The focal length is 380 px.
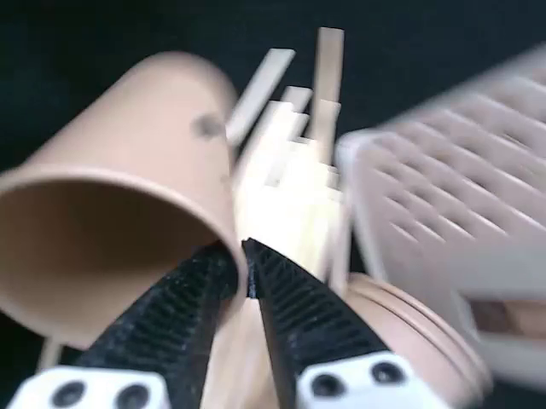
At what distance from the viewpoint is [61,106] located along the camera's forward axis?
17.8 cm

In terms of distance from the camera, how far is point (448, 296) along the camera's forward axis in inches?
7.95

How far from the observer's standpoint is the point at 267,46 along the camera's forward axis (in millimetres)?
226

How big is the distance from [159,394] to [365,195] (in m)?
0.18

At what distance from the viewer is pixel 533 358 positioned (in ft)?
0.56

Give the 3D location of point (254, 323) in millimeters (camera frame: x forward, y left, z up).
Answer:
(196, 14, -60)

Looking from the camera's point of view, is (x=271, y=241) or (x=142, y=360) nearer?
(x=142, y=360)

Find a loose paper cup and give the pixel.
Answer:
[111,213]

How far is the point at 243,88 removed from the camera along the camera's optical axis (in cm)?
21.7

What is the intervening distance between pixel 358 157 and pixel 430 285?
8.5 cm

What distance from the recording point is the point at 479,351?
19.4cm

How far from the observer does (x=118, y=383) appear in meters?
0.07

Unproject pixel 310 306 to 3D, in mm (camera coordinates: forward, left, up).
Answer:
(103, -8, -27)

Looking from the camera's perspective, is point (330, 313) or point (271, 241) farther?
point (271, 241)

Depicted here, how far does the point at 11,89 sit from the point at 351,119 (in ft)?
0.59

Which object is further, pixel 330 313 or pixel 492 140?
pixel 492 140

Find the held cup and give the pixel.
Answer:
[162, 136]

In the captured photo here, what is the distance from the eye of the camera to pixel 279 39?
22.9 centimetres

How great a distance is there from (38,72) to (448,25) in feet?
0.91
